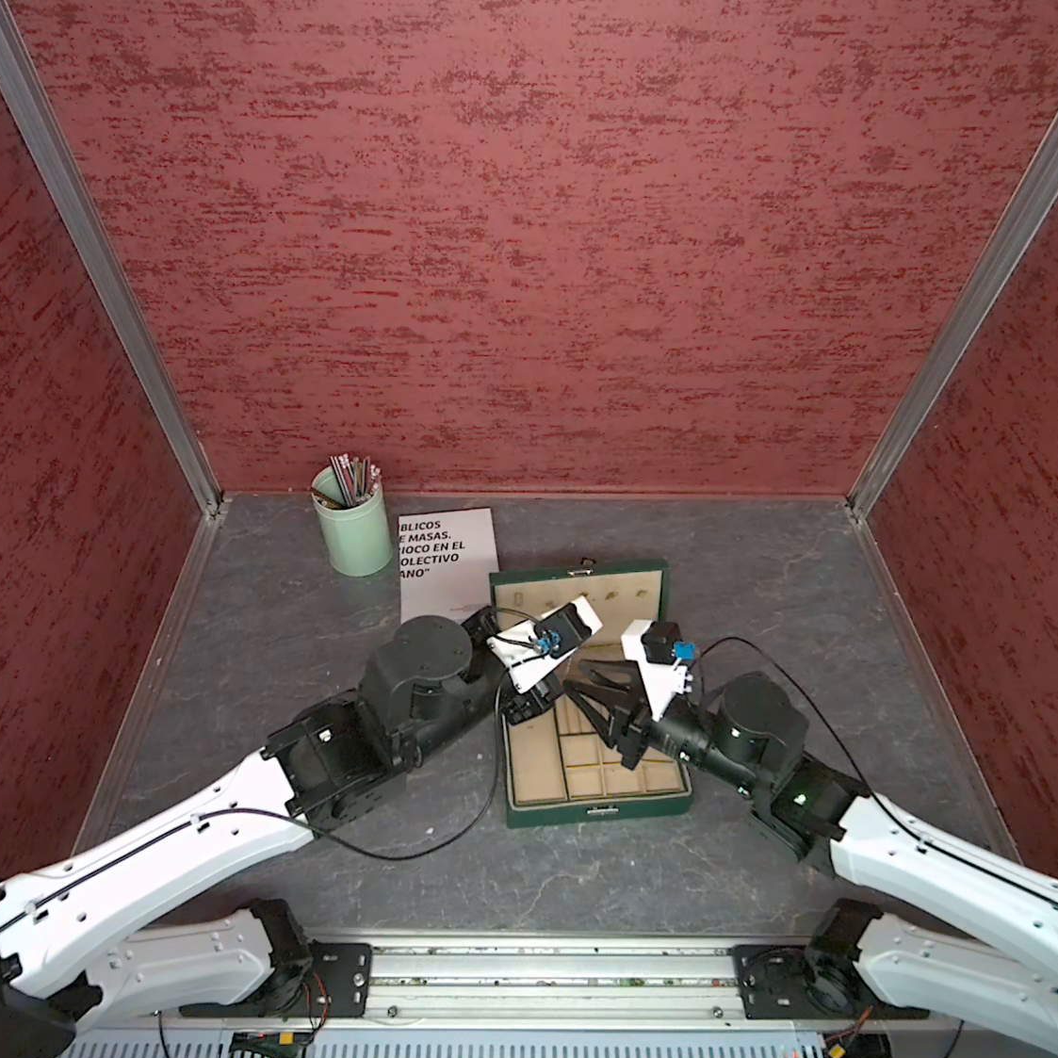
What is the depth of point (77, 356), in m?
0.90
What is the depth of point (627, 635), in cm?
63.5
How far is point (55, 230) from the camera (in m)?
0.85
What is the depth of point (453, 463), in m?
1.22
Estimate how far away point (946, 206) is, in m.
0.88
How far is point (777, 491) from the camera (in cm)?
127.7
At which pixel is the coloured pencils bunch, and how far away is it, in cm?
(354, 480), 106.3 cm
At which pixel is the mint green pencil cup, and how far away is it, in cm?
(358, 540), 108.7 cm
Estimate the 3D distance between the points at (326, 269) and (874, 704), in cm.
98.4
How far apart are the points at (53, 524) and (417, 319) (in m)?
0.55
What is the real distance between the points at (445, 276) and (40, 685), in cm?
73.3
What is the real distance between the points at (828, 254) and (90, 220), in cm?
96.8
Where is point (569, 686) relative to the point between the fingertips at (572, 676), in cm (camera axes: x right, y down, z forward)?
-0.5, 0.6, -2.1
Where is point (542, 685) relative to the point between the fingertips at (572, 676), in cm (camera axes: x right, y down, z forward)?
-4.0, -1.9, -15.5
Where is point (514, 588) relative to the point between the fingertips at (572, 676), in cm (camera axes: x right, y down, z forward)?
-5.9, -8.8, 15.8
